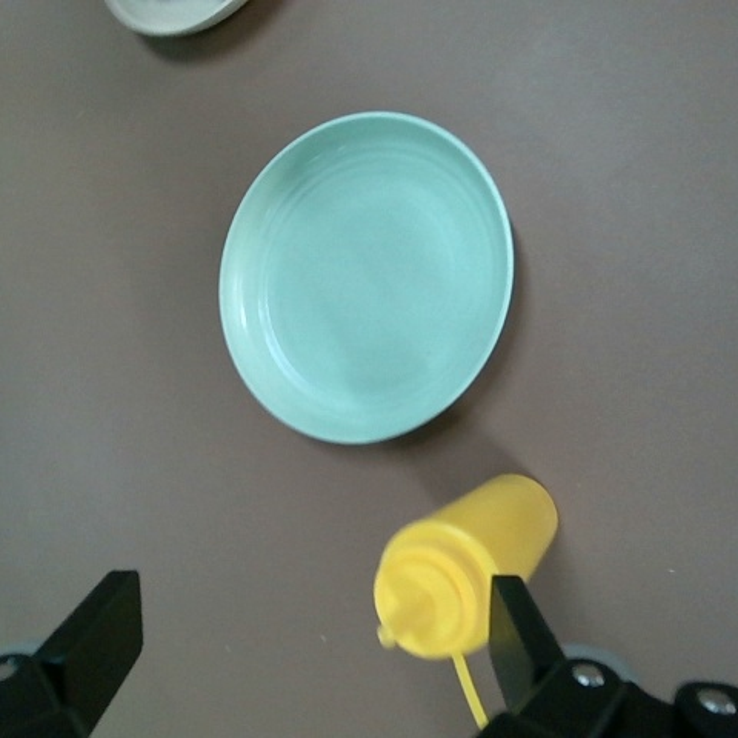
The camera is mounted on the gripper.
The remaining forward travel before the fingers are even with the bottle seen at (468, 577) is 3.5 cm.
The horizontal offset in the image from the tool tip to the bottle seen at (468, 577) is 4.8 cm right.
